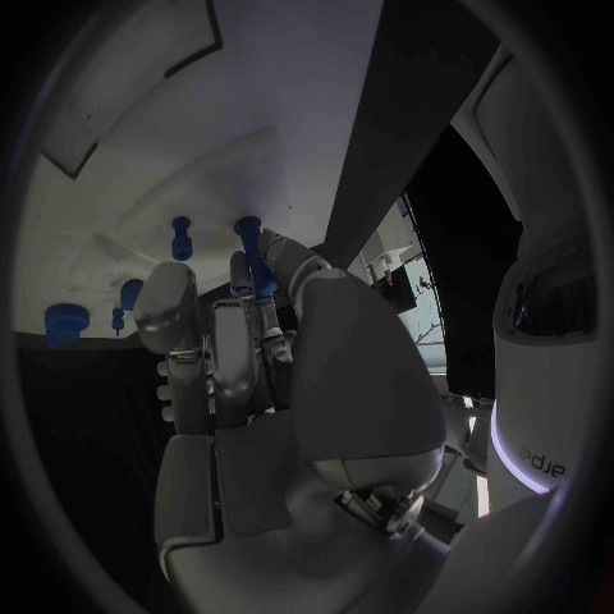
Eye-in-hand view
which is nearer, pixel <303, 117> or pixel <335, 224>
pixel <303, 117>
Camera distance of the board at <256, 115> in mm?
60
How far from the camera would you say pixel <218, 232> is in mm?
122
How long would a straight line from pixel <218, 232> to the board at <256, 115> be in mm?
81
